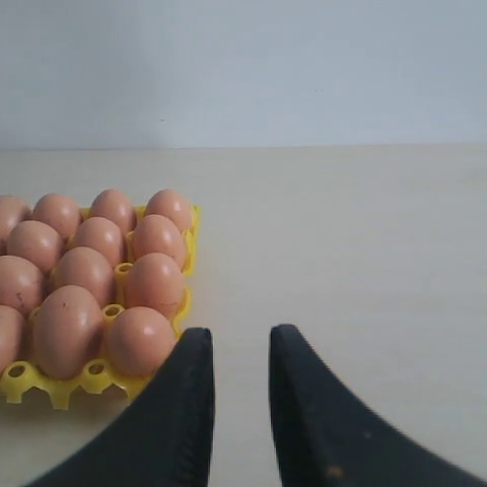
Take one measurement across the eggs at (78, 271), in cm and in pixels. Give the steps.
Real span ≈ 4.1 cm
Endpoints: (57, 265), (114, 282)
Apparent span = √((114 − 57)² + (282 − 265)²) = 59 px
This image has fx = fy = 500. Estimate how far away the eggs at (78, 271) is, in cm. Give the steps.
Depth = focal length × real span / apparent span = 500 × 4.1 / 59 = 34.7 cm
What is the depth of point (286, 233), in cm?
51.2
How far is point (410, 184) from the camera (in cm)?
60.0
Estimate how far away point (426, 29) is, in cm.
61.2
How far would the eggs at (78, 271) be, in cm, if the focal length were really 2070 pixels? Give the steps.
Depth = focal length × real span / apparent span = 2070 × 4.1 / 59 = 143.8 cm
